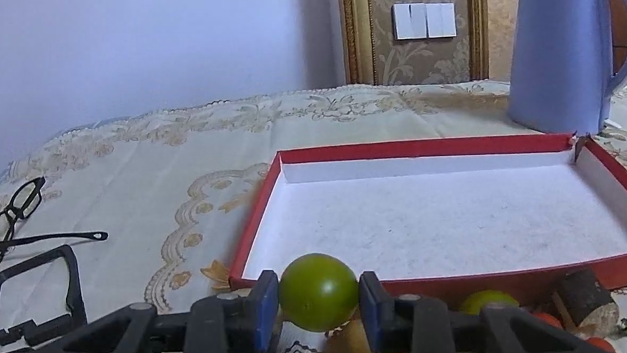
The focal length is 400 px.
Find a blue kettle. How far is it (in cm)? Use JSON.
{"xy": [563, 85], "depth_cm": 42.1}
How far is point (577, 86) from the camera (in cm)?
41.3
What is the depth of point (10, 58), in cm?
77.2
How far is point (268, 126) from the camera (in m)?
0.547
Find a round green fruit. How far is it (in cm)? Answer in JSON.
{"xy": [318, 289], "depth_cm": 14.6}
